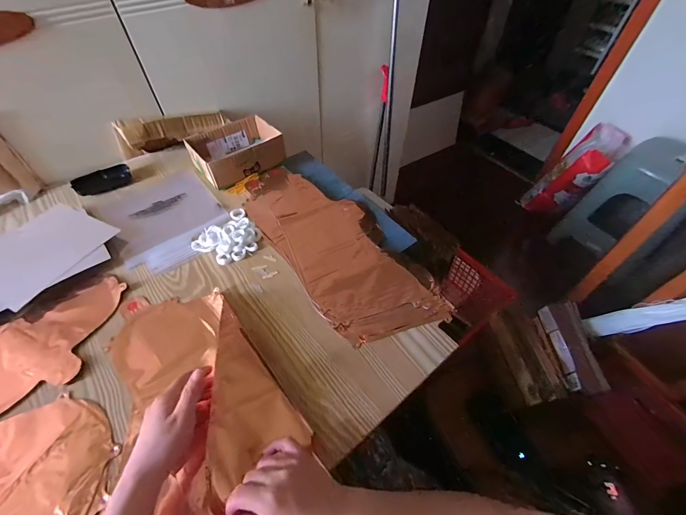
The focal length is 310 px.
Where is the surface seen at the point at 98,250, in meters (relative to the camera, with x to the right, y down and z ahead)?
(-0.445, -0.012, 0.571)

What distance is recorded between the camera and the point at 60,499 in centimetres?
35.5

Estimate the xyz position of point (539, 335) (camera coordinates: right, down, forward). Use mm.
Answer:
(465, 185, 742)

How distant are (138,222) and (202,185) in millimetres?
152

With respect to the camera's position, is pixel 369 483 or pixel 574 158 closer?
pixel 369 483

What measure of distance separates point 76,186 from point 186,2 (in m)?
0.459

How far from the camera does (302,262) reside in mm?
572

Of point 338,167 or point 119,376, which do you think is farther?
point 338,167

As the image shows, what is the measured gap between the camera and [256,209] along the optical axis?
65.3 centimetres

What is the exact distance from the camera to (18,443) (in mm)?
395

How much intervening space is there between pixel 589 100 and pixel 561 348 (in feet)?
5.042

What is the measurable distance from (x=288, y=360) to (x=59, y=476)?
290 mm

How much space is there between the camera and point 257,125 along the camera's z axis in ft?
2.556

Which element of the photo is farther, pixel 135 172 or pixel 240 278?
pixel 135 172

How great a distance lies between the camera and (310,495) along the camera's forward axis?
0.310 metres

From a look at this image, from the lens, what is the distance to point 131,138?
70.3 centimetres

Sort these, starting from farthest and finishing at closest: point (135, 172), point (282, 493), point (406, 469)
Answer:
point (135, 172)
point (406, 469)
point (282, 493)

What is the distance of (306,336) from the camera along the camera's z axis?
48.3cm

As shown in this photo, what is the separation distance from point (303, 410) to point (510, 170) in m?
1.965

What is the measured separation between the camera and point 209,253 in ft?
1.912

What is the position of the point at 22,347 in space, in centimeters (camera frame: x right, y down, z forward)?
(-47.7, 13.4, 46.6)

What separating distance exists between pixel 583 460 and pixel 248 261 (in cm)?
87.1

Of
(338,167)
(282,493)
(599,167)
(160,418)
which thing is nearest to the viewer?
(282,493)
